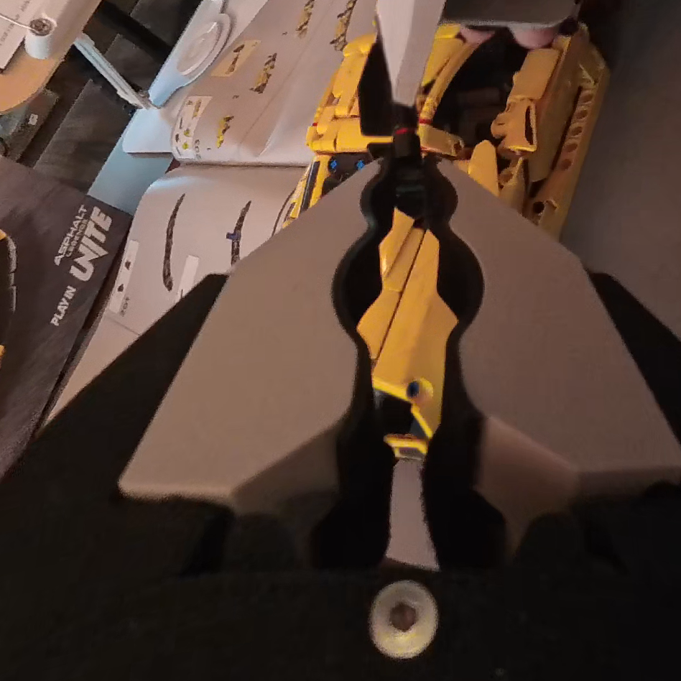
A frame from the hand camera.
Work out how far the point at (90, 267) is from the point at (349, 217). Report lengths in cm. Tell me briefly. Close to 42.5 centimetres.
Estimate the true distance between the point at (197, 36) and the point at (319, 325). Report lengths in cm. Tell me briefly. Estimated: 55.9 centimetres.
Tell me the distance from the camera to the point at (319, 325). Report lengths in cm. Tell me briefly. Estimated at 8.8 centimetres.
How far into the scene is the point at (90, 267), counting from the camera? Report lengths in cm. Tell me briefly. Maybe 48.3 centimetres.
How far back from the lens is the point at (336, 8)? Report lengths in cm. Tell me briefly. 39.2 centimetres, roughly.
